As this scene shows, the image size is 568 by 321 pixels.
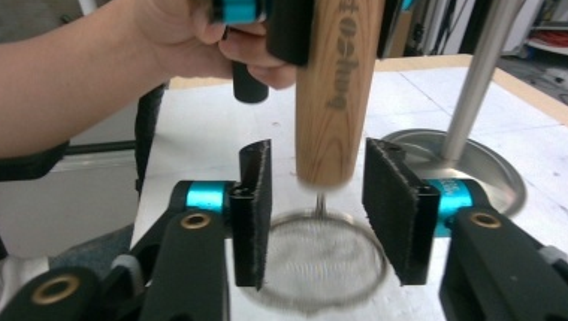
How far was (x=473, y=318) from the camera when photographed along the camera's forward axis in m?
0.06

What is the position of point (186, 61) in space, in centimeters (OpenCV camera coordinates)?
(-7.1, -7.2, 23.5)

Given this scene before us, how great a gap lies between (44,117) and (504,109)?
0.53 meters

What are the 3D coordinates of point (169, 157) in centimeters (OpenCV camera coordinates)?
(-12.3, -0.3, 35.0)

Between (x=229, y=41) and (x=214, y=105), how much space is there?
26.8 cm

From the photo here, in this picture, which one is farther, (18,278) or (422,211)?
(18,278)

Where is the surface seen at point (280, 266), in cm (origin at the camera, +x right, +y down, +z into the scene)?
(-0.3, 7.9, 24.3)

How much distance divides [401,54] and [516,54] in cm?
112.2

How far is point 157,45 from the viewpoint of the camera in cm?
22.9

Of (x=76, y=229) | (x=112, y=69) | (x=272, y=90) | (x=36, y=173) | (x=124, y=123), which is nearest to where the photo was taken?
(x=112, y=69)

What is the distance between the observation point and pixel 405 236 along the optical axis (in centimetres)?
7.6

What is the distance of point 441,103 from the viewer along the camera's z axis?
1.488ft

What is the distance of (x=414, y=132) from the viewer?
37.9 cm

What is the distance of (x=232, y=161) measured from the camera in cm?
34.5

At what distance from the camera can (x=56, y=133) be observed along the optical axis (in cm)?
28.5

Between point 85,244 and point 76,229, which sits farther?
point 76,229

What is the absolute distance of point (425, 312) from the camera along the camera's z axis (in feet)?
0.71

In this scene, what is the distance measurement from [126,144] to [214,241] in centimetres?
158.6

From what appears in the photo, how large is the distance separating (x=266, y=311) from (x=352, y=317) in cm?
5.6

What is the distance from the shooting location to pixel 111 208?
1190 millimetres

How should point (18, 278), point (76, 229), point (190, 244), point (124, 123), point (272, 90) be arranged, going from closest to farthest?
point (190, 244)
point (18, 278)
point (272, 90)
point (76, 229)
point (124, 123)

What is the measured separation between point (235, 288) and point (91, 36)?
21.0cm
